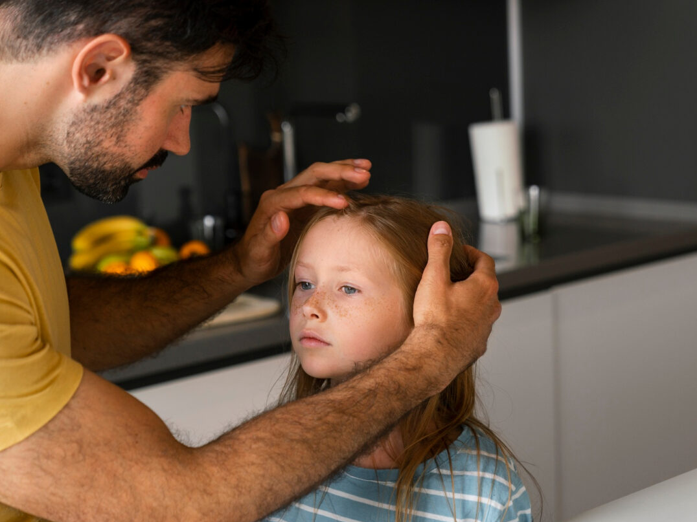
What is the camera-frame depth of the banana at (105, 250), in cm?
236.7
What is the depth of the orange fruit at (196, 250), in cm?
240.4
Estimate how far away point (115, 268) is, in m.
2.24
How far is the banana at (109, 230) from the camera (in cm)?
237.7
